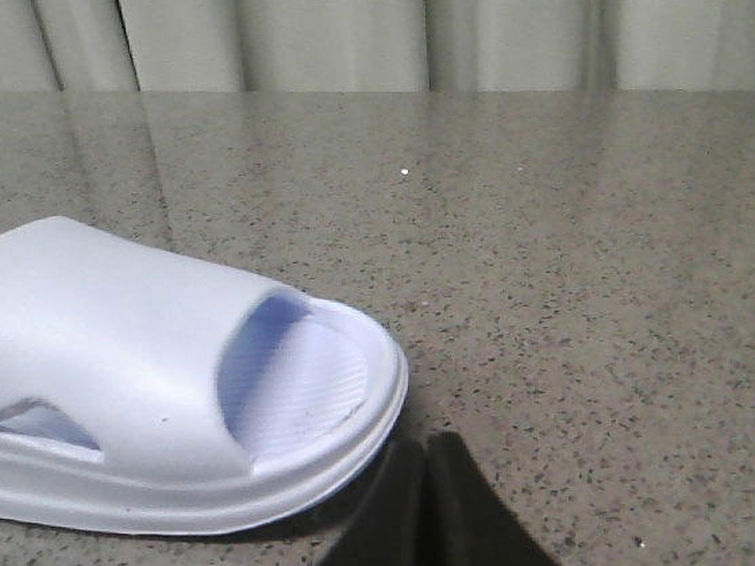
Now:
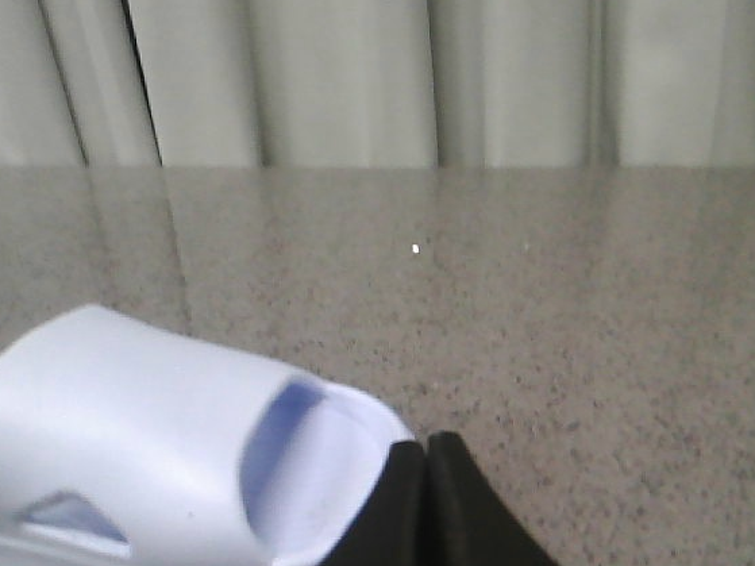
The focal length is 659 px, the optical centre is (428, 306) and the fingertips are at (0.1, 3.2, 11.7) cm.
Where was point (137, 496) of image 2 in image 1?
[108, 403]
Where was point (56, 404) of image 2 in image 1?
[18, 311]
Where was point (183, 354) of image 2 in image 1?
[156, 264]
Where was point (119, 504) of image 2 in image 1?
[90, 412]
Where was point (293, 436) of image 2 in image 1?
[276, 348]
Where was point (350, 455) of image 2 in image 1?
[336, 367]
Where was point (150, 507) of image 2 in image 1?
[122, 413]
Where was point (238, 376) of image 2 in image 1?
[215, 287]
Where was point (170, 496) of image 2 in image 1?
[144, 403]
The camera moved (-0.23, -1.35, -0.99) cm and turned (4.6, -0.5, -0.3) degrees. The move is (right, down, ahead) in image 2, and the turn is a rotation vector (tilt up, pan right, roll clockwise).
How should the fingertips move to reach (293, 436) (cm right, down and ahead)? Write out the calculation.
Same point in image 1: (276, 348)
Lens distortion: small
Corrected for the turn = (276, 348) rotated by (-4.6, 0.5, 0.3) degrees = (280, 401)
Shift in y = 401 − 436 = -35 px
Pixels from centre = 401 − 306 = 95 px
Depth = (focal length × move down − pixels from centre × move ahead) ÷ shift = (659 × (-1.35) − 95 × (-0.99)) ÷ (-35) = (-889.65 − (-94.05)) ÷ (-35) = -795.6 ÷ (-35) = 22.7 cm
Right of the camera = (x − centre x) × depth ÷ focal length = (293 − 428) × 22.7 ÷ 659 = -4.7 cm
Down from the camera = (y − centre y) × depth ÷ focal length = (436 − 306) × 22.7 ÷ 659 = 4.5 cm
From the fingertips = (right, down, depth) − fingertips = (-4.7, 4.5, 22.7) − (0.1, 3.2, 11.7) = (-4.8, 1.3, 11.0) cm
If I closed now, would that point be between the fingertips? no
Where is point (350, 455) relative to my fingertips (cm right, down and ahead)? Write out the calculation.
Same point in image 1: (336, 367)
Lens distortion: small
Corrected for the turn = (336, 367) rotated by (-4.6, 0.5, 0.3) degrees = (340, 420)
Shift in y = 420 − 455 = -35 px
Pixels from centre = 420 − 306 = 114 px
Depth = (focal length × move down − pixels from centre × move ahead) ÷ shift = (659 × (-1.35) − 114 × (-0.99)) ÷ (-35) = (-889.65 − (-112.86)) ÷ (-35) = -776.79 ÷ (-35) = 22.2 cm
Right of the camera = (x − centre x) × depth ÷ focal length = (350 − 428) × 22.2 ÷ 659 = -2.6 cm
Down from the camera = (y − centre y) × depth ÷ focal length = (455 − 306) × 22.2 ÷ 659 = 5.0 cm
From the fingertips = (right, down, depth) − fingertips = (-2.6, 5.0, 22.2) − (0.1, 3.2, 11.7) = (-2.7, 1.8, 10.5) cm
If I closed now, would that point be between the fingertips? no
